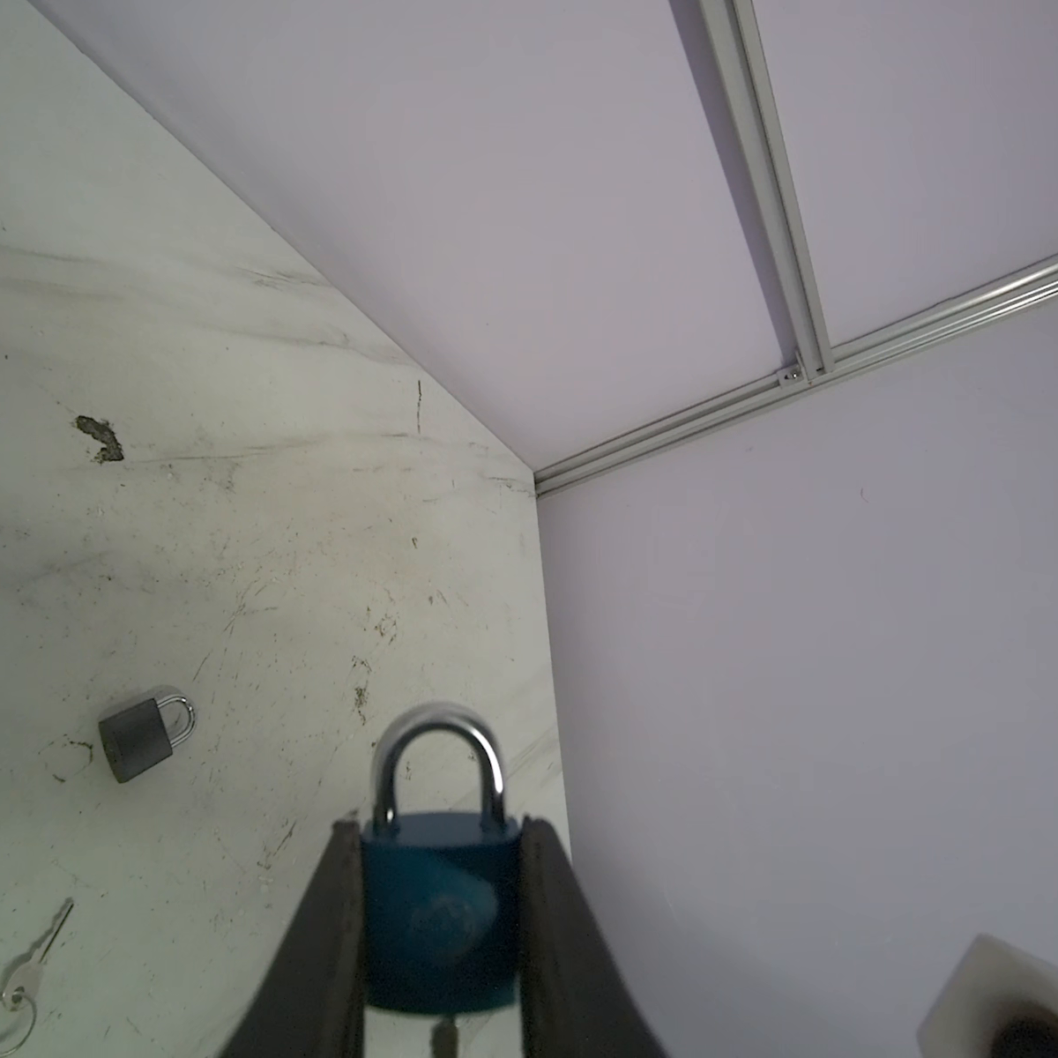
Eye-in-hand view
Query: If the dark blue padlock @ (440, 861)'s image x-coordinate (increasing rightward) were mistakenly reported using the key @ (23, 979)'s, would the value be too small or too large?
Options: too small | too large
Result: too small
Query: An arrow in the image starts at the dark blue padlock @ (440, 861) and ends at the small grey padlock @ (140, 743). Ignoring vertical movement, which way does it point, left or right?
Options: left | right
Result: left
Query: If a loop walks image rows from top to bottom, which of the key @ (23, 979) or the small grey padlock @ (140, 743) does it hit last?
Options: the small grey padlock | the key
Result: the key
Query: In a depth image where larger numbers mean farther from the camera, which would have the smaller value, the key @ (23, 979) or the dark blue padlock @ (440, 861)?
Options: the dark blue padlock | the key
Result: the dark blue padlock
